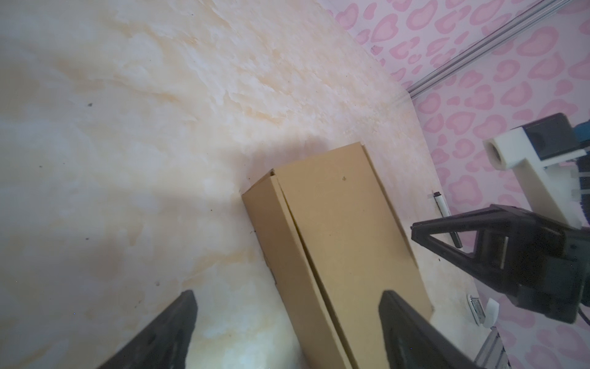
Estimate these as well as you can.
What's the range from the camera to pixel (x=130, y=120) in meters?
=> 0.149 m
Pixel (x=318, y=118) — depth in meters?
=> 0.311 m
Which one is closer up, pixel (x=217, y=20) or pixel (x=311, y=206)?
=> pixel (x=311, y=206)
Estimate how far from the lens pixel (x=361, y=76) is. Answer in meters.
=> 0.487 m
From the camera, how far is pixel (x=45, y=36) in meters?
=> 0.133 m
